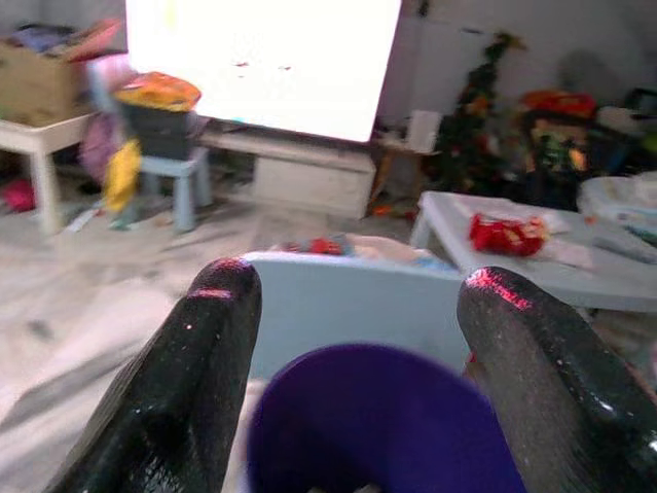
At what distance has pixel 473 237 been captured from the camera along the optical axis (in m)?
1.094

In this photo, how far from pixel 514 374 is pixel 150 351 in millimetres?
63

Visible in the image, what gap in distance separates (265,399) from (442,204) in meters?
1.032

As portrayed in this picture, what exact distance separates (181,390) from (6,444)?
1.179m

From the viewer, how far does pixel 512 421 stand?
3.05 inches

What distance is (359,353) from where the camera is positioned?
1.643 feet

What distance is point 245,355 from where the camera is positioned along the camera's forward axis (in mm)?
87

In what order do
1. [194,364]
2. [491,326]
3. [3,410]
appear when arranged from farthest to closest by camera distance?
[3,410]
[491,326]
[194,364]

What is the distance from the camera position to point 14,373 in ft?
3.514

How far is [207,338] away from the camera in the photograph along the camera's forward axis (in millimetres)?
67

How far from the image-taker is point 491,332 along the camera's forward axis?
87 mm

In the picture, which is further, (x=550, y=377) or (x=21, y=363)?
(x=21, y=363)

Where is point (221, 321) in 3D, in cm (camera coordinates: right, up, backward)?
(-1.8, -1.3, -7.2)

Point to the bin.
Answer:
[380,422]

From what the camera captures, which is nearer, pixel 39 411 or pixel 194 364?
pixel 194 364

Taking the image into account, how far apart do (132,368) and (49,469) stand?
1.106 m

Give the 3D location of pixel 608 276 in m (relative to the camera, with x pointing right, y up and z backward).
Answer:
(0.739, -0.079, -1.090)

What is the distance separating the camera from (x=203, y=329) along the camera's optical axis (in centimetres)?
6.8
